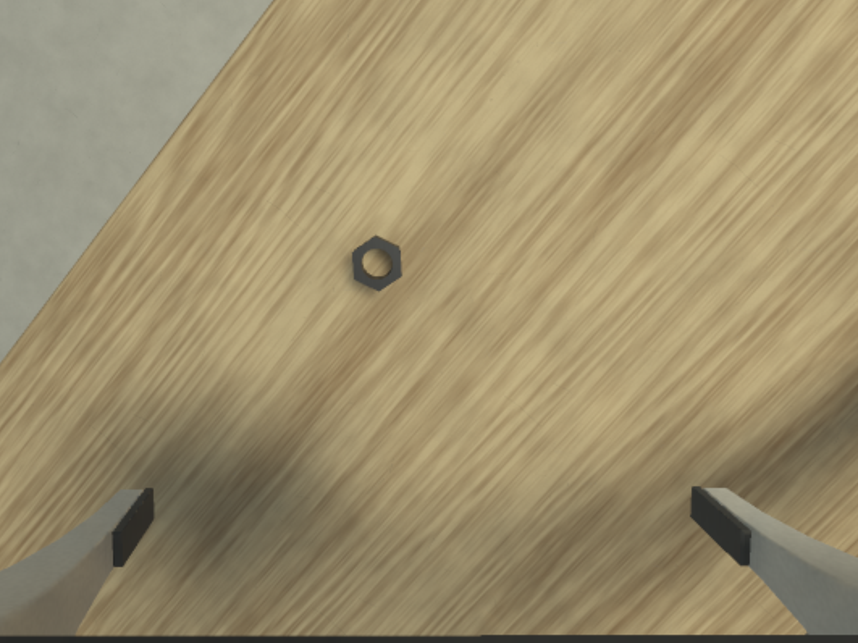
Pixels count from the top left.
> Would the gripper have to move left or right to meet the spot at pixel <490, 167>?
Right
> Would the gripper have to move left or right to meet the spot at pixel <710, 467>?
Right
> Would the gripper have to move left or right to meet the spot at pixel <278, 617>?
Left
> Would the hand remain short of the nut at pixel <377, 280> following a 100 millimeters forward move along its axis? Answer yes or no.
Yes
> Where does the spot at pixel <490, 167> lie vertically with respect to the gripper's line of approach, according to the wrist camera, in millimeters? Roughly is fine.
Up by 76 millimeters
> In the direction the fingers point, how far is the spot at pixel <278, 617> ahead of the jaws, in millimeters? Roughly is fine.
312 millimeters
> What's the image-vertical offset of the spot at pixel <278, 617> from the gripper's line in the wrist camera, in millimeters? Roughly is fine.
Down by 257 millimeters
